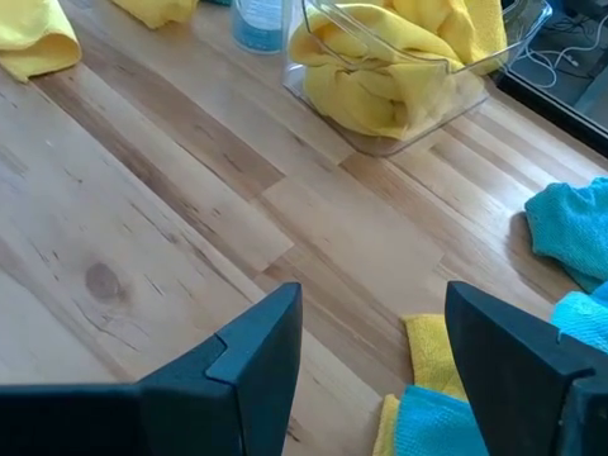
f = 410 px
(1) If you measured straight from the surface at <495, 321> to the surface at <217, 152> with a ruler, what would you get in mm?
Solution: 296 millimetres
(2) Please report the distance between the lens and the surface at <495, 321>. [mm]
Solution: 77 millimetres
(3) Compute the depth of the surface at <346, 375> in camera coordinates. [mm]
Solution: 250 millimetres
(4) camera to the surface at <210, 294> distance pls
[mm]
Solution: 267 millimetres
